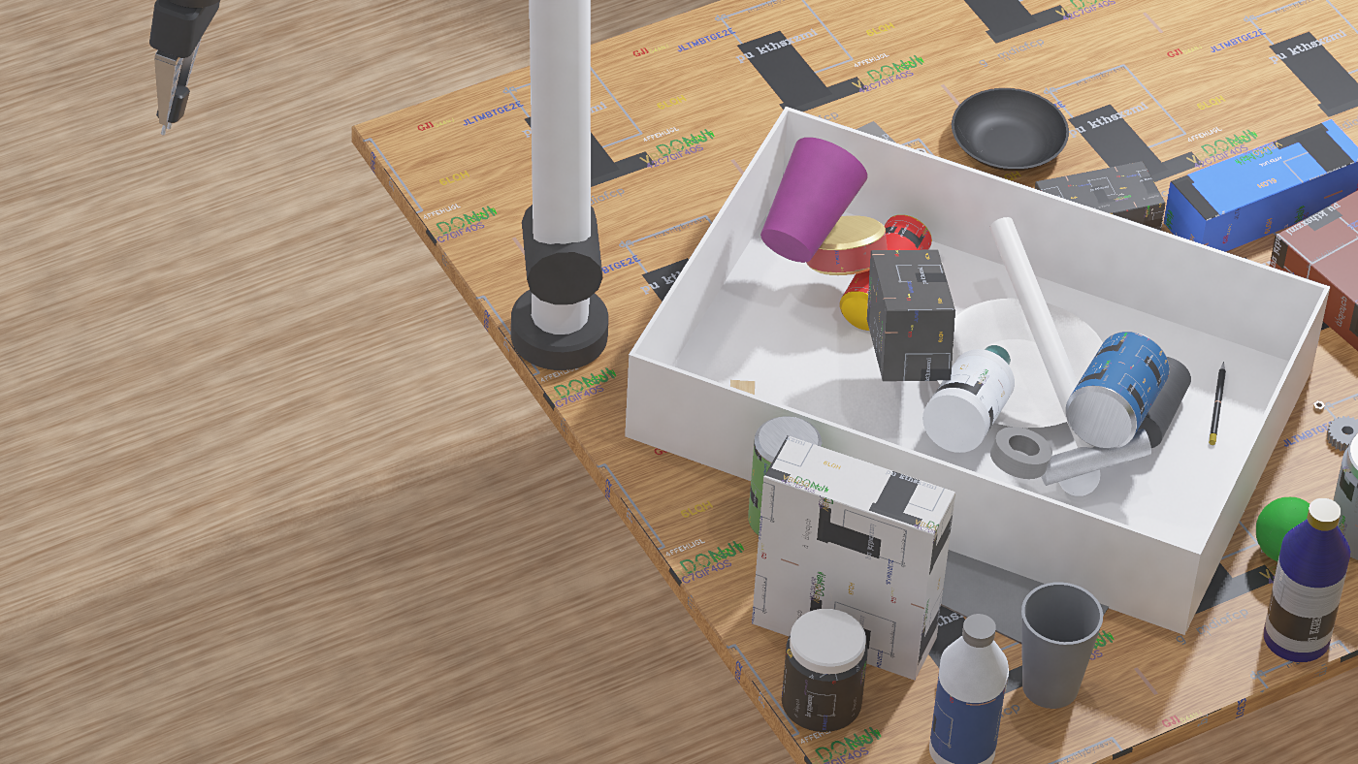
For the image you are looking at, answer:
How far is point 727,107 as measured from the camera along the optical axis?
4.806 metres

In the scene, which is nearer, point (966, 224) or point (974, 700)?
point (974, 700)

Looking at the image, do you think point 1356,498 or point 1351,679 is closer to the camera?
point 1356,498

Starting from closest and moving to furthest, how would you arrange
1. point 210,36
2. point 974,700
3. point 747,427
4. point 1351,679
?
1. point 974,700
2. point 747,427
3. point 1351,679
4. point 210,36

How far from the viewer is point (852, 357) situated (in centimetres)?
455.2

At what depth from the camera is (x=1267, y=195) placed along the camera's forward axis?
465.5 cm

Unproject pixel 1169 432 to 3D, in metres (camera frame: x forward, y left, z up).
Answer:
(4.497, -0.499, -0.052)

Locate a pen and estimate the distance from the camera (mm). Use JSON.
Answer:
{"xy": [1217, 405], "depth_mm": 4516}

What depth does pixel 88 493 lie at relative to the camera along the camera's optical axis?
17.849 feet

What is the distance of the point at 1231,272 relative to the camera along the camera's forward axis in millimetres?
4523

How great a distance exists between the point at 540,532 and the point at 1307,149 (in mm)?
1187

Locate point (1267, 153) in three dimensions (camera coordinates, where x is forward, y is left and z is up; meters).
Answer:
(4.699, -0.625, 0.243)

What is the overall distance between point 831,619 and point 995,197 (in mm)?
614

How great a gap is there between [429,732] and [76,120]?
114.6 centimetres

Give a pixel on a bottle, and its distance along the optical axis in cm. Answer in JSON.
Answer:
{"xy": [969, 696], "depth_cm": 410.1}

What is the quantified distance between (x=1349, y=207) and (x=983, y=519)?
0.613 m

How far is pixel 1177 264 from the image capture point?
4.547 meters

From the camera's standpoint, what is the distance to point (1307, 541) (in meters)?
4.199

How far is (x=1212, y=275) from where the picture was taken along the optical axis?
453.7cm
